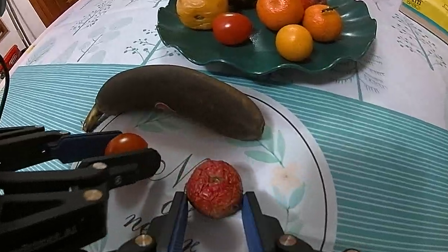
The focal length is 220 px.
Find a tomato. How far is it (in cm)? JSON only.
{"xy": [232, 28], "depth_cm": 17.9}
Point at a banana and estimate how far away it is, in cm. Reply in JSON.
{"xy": [196, 95], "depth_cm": 14.3}
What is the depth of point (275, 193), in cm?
12.9
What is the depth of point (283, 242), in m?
0.074
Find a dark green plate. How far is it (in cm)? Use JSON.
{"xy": [256, 56], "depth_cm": 18.0}
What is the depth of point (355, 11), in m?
0.183
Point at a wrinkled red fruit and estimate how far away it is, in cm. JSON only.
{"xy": [214, 186], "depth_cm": 11.0}
